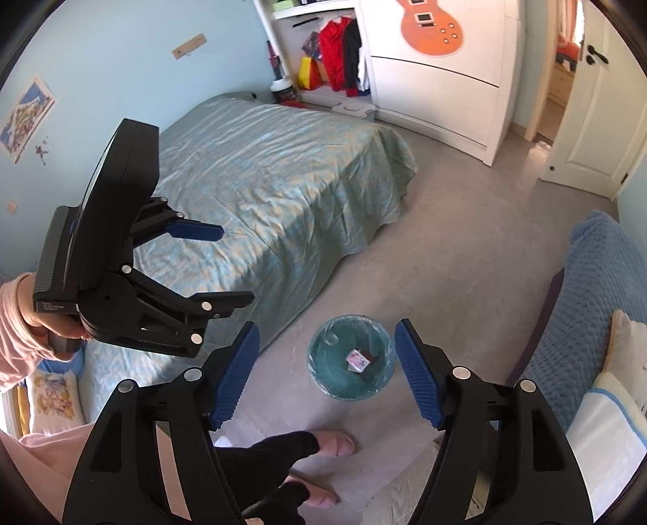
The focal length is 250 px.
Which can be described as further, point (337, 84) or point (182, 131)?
point (337, 84)

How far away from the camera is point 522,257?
2.864 feet

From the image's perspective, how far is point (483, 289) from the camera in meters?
0.866

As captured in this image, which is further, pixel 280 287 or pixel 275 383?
pixel 275 383

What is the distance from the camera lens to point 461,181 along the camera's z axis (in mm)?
1115

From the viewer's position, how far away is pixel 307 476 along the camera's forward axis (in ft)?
2.267

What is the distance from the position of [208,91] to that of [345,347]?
74.45 inches

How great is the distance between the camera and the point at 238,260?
63.6cm

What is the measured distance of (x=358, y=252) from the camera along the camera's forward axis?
105.8 centimetres

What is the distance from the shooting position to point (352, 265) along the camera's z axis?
1039mm

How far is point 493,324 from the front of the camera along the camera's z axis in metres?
0.795

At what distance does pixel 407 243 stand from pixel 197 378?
103.8 cm

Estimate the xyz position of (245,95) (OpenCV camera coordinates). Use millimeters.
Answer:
(-620, -1268, 1485)

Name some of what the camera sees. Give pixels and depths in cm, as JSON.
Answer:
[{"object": "white wardrobe", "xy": [437, 81], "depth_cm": 95.5}]

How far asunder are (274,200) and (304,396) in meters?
0.708

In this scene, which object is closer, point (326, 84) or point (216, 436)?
point (216, 436)

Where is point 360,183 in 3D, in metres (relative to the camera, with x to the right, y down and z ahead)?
(0.109, -0.267, 0.795)

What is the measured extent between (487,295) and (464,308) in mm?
121
